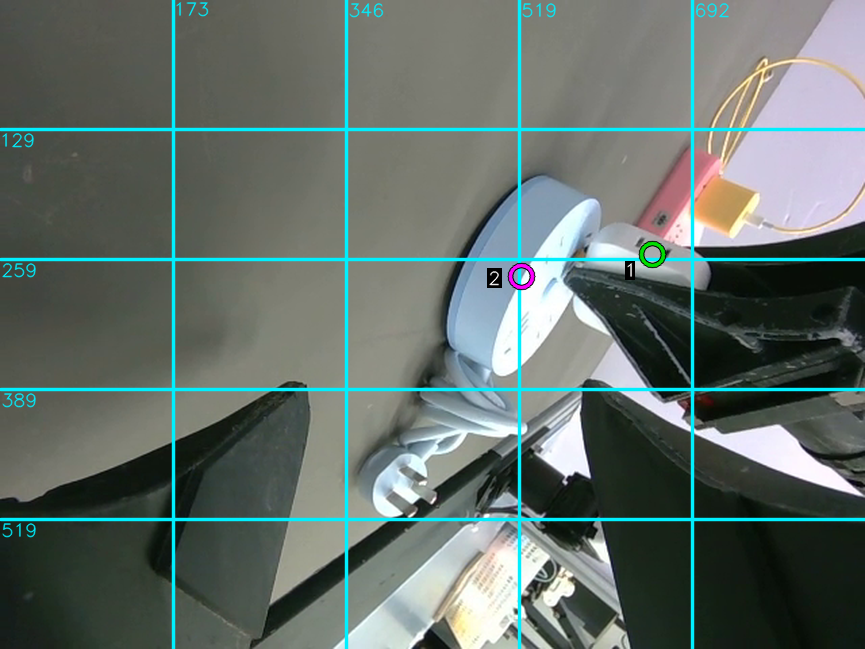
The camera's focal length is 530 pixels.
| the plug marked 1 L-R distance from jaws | Right 9.4 cm. |
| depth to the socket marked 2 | 22.2 cm. |
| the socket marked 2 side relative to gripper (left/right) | Right. |
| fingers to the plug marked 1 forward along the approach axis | 9.7 cm. |
